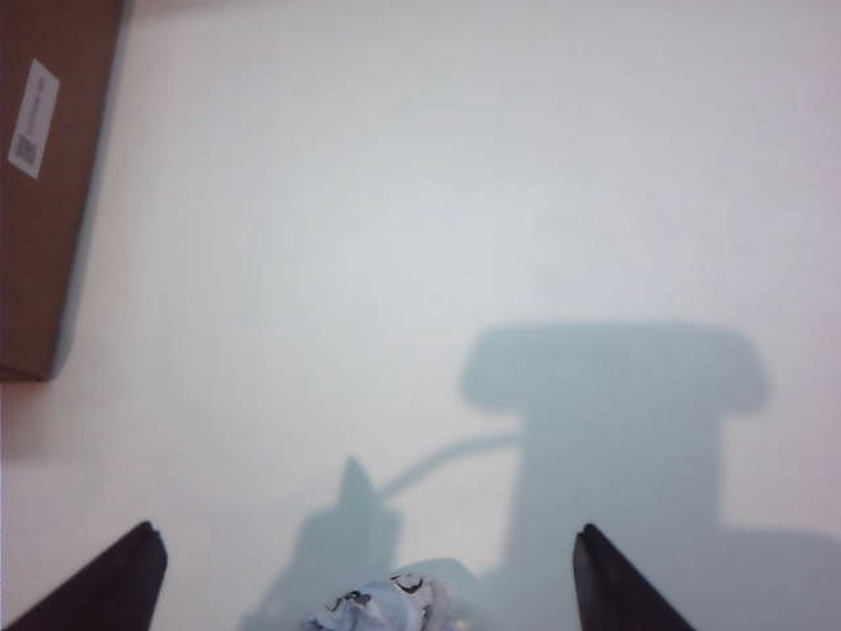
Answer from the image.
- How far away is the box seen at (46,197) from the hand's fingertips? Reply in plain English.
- Around 19.4 cm, I'd say.
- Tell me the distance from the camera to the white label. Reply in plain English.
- The depth is 21.4 cm.
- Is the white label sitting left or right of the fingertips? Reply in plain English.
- The answer is left.
